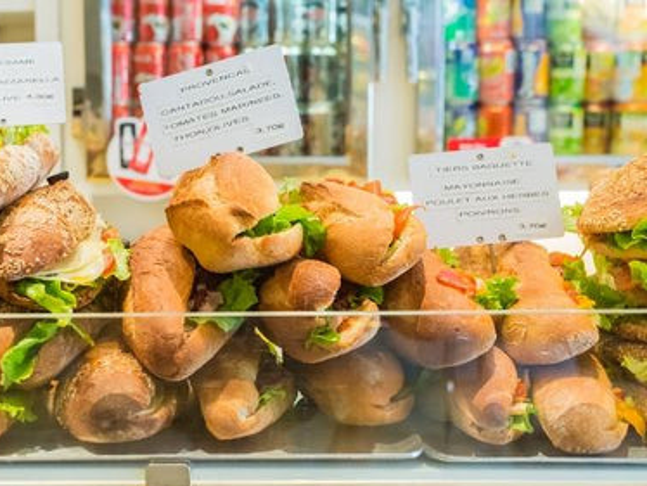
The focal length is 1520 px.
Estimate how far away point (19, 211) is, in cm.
100.4
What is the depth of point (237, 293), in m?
0.984
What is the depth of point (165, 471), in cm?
93.3
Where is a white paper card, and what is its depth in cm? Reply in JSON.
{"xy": [220, 109], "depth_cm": 105.6}
